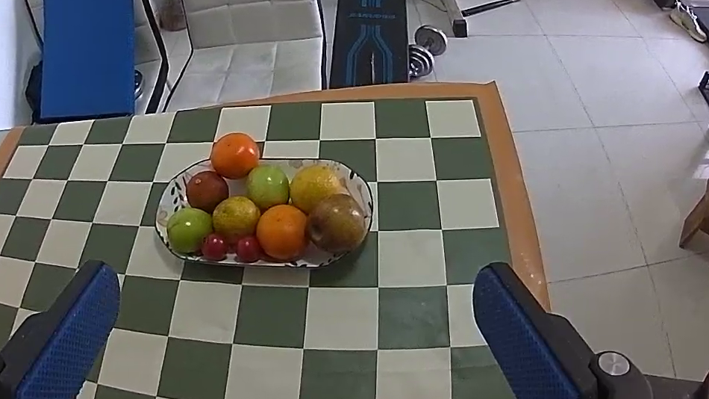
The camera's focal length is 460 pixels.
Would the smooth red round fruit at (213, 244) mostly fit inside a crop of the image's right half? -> no
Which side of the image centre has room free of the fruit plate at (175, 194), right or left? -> right
